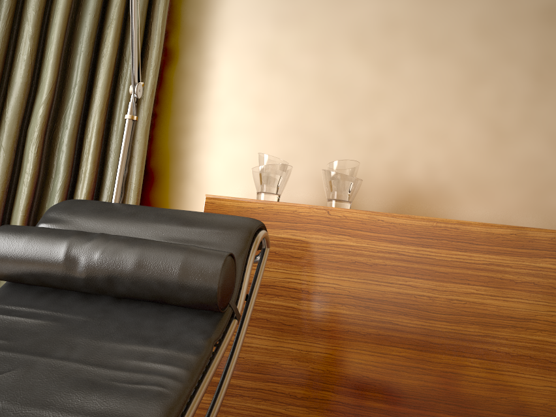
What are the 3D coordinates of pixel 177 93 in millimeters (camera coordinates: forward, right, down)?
(2596, -453, -520)

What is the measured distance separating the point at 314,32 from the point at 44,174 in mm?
1263

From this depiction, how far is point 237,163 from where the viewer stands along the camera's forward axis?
250 cm

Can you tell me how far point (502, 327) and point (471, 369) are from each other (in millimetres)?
162

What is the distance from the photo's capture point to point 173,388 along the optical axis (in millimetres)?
1080

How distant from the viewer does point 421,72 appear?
94.2 inches

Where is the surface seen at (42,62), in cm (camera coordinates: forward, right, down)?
(220, -90, -56)

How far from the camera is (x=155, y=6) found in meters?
2.41

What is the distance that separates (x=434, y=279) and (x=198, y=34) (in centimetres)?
154

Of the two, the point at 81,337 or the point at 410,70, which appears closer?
the point at 81,337

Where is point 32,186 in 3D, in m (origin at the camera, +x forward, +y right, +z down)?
(2.13, -0.90, -0.08)

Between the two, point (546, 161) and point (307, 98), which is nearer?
point (546, 161)

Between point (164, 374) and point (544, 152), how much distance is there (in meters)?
1.80

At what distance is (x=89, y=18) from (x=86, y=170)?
0.60 metres

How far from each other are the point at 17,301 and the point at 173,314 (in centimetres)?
36

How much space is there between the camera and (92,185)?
7.32 ft

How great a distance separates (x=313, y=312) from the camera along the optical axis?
6.32 feet

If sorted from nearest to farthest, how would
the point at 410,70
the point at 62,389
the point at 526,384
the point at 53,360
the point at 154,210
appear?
the point at 62,389
the point at 53,360
the point at 154,210
the point at 526,384
the point at 410,70

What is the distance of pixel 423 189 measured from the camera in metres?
2.34

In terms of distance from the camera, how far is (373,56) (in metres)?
2.44

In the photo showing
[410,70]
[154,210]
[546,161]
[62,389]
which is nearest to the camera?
[62,389]

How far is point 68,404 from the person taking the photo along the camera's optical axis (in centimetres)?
105
